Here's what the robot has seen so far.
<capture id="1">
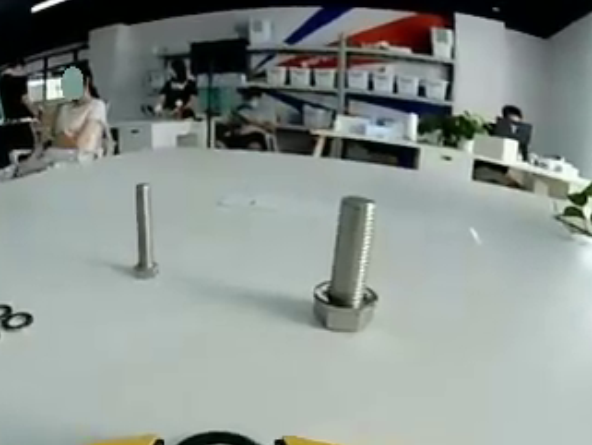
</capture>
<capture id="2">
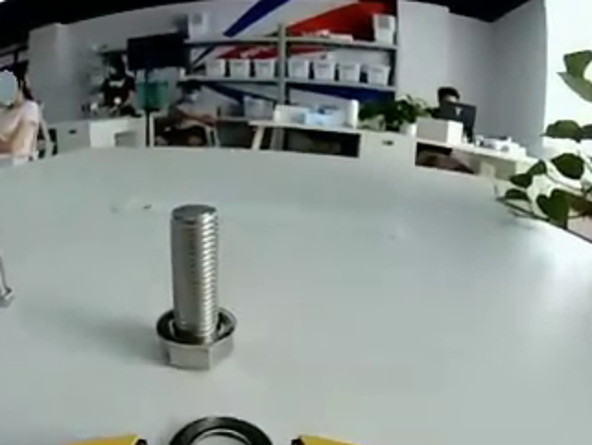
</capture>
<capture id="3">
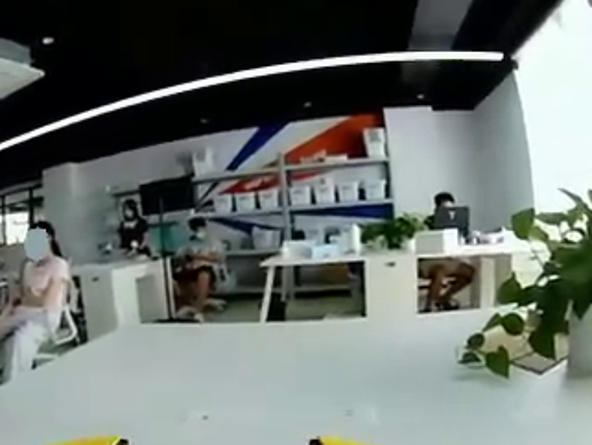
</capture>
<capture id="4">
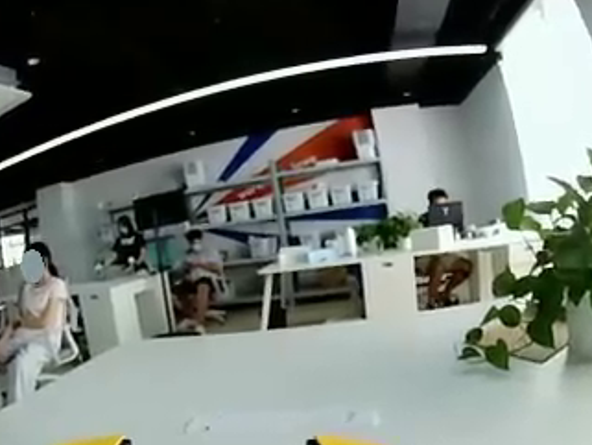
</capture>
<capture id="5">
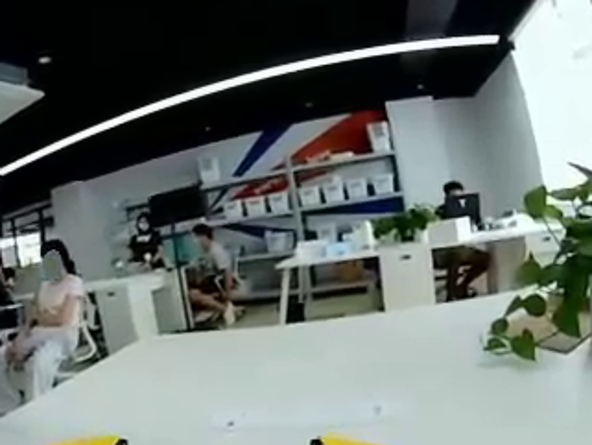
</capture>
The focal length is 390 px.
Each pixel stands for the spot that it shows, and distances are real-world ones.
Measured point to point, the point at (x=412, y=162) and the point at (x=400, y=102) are 0.9 metres apart.
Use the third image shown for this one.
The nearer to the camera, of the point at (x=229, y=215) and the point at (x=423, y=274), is the point at (x=423, y=274).
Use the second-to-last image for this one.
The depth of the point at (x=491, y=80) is 3.6 metres.
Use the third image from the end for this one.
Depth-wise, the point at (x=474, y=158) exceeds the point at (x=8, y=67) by 2.2 metres.
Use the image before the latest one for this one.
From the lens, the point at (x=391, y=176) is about 4.7 metres away.
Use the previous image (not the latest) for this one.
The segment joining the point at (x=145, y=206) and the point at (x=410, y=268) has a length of 2.8 metres.
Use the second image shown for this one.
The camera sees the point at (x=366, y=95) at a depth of 4.1 metres.
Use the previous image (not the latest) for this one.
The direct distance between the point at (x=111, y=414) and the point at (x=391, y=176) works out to 4.5 metres.
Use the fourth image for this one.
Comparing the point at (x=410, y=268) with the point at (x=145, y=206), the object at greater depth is the point at (x=145, y=206).
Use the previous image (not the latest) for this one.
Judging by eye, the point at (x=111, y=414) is 0.6 metres from the camera.
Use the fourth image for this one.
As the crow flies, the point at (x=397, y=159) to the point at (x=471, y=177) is 1.0 metres.
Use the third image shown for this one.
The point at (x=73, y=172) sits 4.8 metres from the camera.
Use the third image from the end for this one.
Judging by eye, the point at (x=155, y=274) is 3.8 metres from the camera.
